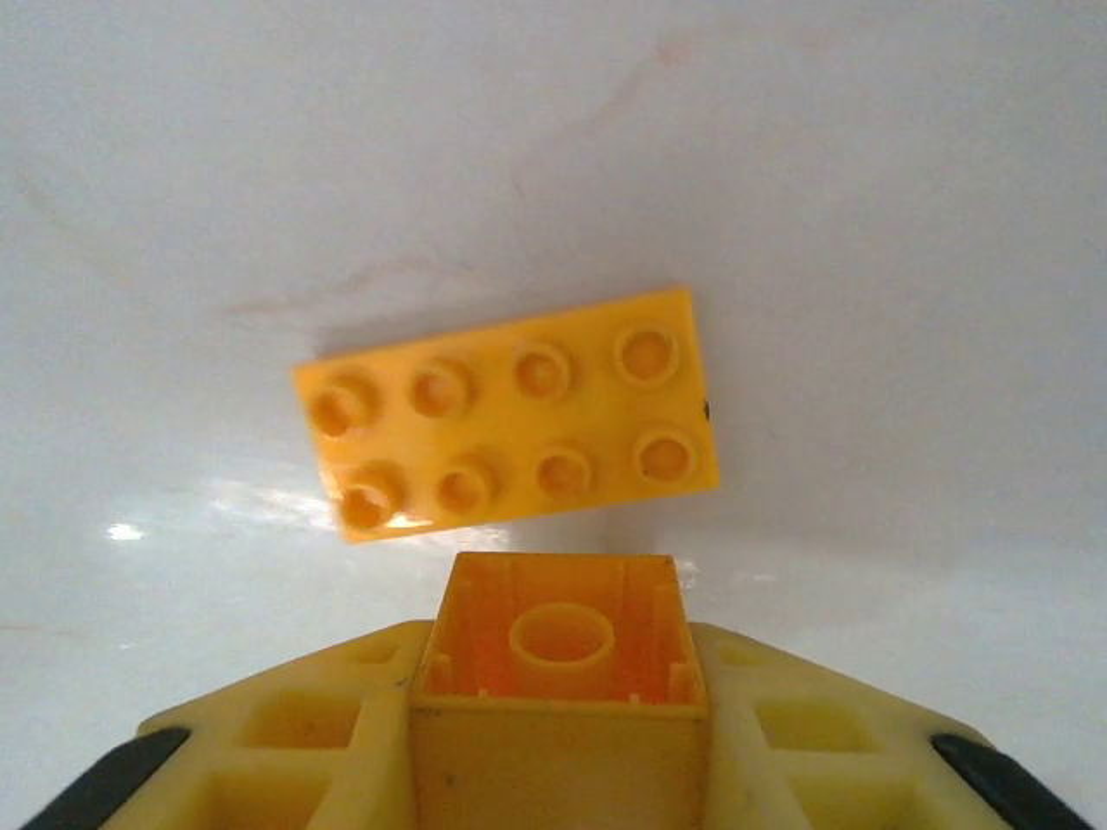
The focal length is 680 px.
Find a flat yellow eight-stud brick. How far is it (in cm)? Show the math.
Pixel: (504, 434)
Endpoints: (320, 463), (705, 386)
Size in pixels = sqrt((705 - 320)^2 + (463 - 386)^2) = 393 px
Physical size ≈ 6.2 cm
Distance from the camera = focal length * physical size / size in pixels = 680 * 6.2 / 393 = 10.7 cm
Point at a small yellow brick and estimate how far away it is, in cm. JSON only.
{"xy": [563, 666], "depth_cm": 8.1}
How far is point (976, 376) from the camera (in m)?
0.105
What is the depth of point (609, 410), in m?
0.103
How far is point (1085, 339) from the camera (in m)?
0.102
